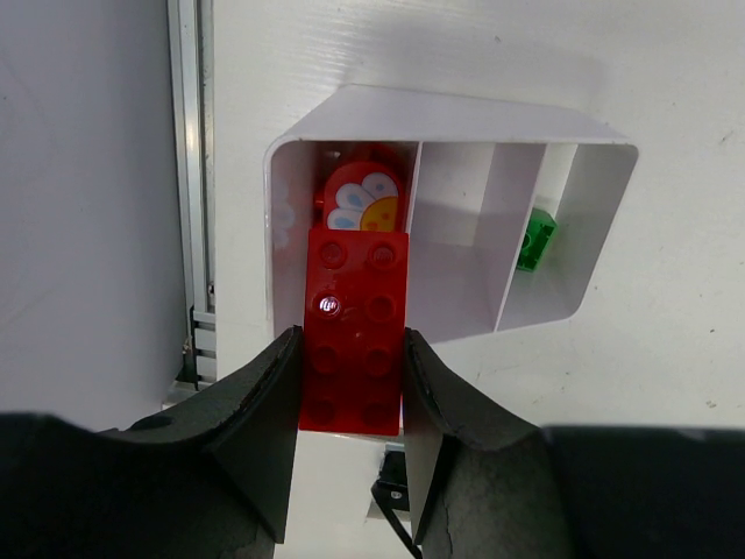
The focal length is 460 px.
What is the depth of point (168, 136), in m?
0.300
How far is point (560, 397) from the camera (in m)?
0.360
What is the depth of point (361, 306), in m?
0.138
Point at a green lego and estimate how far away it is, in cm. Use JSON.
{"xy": [541, 226], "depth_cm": 26.5}
